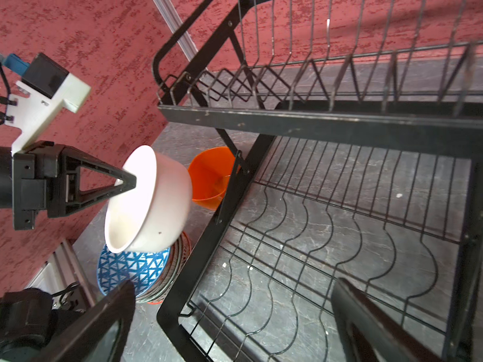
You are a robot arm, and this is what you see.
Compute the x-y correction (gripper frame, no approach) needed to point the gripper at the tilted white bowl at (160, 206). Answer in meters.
0.074 m left; 0.031 m down
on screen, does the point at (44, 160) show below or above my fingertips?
above
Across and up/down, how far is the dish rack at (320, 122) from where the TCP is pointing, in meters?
0.047 m right; 0.064 m up
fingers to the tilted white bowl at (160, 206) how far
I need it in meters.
0.138 m
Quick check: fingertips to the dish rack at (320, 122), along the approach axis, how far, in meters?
0.046 m
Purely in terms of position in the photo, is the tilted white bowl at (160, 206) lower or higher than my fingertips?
higher
